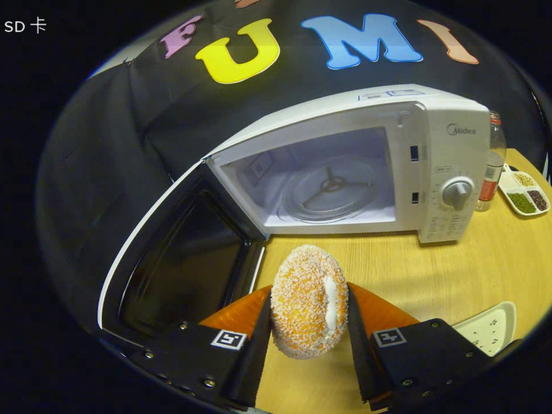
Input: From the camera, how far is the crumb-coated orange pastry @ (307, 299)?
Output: 10.1 cm
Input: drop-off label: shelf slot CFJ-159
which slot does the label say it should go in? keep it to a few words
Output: slot CFJ-159
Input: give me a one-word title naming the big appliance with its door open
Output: microwave
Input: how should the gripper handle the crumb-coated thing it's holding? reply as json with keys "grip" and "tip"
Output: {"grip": "gentle", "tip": "don't squeeze hard, it could get squashed or lose its coating"}
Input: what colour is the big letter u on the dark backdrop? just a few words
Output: bright yellow
